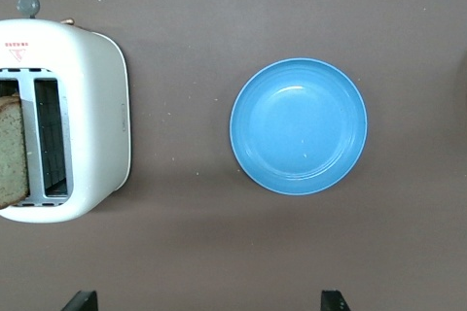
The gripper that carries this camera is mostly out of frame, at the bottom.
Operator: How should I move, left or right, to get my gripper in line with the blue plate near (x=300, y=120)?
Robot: right
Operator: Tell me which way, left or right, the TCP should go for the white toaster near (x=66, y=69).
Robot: left
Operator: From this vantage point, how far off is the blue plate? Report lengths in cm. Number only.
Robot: 55.5
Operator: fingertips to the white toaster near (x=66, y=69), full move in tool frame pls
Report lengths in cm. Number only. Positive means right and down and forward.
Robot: [-16.4, -13.2, 23.7]
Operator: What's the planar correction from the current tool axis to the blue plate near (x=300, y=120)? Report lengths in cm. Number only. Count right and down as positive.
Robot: [10.6, -8.0]
